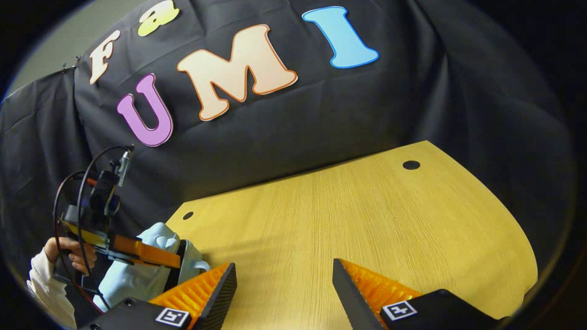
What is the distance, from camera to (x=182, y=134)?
25.93 inches

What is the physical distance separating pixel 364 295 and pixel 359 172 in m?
0.541

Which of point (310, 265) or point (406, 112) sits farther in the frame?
point (406, 112)

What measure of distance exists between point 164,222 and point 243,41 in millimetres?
1010

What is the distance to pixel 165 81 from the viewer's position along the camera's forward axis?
0.579 metres

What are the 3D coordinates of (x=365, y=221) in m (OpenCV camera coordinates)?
(0.163, 0.139, 0.404)

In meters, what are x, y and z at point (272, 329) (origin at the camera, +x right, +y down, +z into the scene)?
(-0.030, 0.310, 0.216)

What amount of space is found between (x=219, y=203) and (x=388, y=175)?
609 millimetres

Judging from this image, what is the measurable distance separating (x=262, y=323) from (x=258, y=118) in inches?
25.13

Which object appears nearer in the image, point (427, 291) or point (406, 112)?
point (427, 291)

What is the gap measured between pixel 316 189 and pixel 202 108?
0.504 metres

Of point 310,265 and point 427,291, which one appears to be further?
point 310,265

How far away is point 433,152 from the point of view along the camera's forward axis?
1.789ft

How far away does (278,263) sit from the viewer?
370 millimetres

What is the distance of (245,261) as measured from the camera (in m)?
0.398

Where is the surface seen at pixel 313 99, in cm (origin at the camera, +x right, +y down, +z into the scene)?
(6.7, -24.1, 60.7)

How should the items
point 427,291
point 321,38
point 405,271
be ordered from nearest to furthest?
point 427,291 < point 405,271 < point 321,38

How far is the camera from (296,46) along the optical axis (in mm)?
541

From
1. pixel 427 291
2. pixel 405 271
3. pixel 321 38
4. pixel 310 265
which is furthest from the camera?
pixel 321 38

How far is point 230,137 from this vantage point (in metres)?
0.665

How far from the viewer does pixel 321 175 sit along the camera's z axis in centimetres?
66.2

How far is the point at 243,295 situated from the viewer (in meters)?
0.302

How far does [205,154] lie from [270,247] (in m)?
0.473
